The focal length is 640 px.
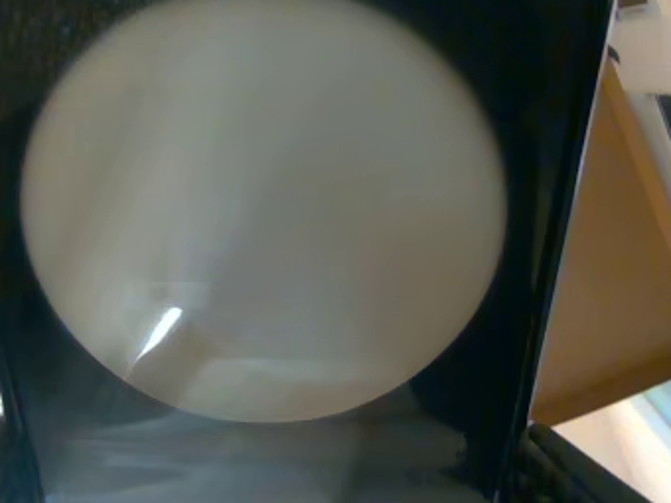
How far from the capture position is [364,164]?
2.94 inches

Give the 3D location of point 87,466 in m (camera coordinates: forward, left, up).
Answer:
(0.091, 0.036, -0.031)

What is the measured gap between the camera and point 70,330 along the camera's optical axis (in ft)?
0.267

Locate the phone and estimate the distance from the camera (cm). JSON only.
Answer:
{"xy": [259, 227], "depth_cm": 7.7}

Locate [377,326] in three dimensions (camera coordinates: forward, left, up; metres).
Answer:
(0.084, -0.005, -0.010)

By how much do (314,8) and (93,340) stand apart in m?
0.050

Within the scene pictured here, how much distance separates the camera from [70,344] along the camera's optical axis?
8.2cm

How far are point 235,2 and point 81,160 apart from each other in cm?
2.5

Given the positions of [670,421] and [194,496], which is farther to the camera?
[670,421]

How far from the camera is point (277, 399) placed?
88 millimetres

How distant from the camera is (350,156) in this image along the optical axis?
0.074 m

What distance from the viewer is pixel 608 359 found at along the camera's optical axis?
1.028 m

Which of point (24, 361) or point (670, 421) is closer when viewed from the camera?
point (24, 361)

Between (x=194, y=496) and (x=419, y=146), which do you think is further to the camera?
(x=194, y=496)

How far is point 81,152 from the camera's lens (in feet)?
0.234

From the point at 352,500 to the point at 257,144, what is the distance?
5.6cm

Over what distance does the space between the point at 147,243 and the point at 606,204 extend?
0.997m

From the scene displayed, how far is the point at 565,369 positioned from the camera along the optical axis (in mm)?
1026
